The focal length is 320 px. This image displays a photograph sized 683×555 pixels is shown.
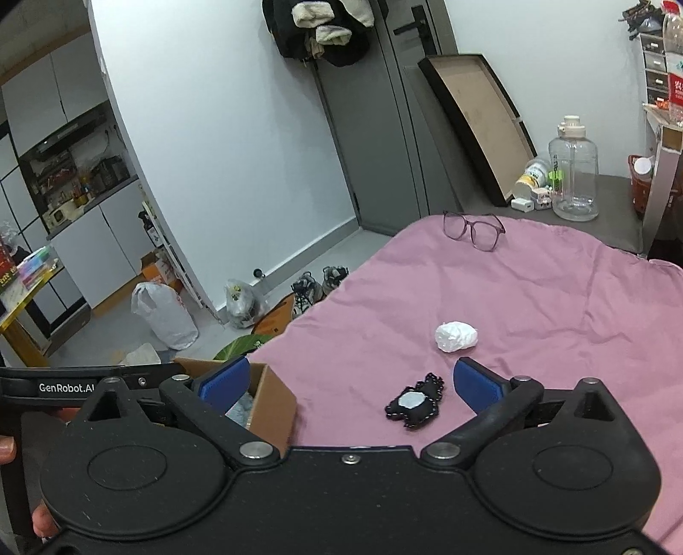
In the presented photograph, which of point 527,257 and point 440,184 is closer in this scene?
point 527,257

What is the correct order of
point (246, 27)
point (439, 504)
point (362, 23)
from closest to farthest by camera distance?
point (439, 504), point (362, 23), point (246, 27)

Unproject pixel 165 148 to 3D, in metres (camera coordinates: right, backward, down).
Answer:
(-0.733, -1.031, -0.525)

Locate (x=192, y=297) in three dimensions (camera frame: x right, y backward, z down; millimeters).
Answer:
(-869, -1603, 94)

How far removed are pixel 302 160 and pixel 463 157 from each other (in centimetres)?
96.3

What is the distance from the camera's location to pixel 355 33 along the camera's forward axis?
0.945 meters

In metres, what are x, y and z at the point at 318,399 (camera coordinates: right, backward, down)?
(-0.041, -0.385, 0.151)

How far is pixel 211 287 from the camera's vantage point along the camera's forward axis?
1345 millimetres

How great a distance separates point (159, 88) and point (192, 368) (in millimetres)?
1171

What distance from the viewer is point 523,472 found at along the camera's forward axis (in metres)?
0.045

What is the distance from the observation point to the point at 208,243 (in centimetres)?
127.9

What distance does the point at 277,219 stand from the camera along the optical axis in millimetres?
1477

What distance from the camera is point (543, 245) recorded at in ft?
1.546

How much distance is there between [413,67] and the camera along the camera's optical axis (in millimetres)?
628

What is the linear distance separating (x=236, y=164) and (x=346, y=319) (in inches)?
42.28

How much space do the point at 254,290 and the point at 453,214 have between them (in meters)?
0.980

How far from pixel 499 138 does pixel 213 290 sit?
1280mm

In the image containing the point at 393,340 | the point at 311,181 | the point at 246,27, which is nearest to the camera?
the point at 393,340

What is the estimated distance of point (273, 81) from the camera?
1.226 meters

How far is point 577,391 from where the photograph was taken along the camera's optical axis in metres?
0.072

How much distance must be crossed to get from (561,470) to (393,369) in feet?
1.166

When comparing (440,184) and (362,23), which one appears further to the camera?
(440,184)

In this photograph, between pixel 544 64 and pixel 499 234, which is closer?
pixel 499 234
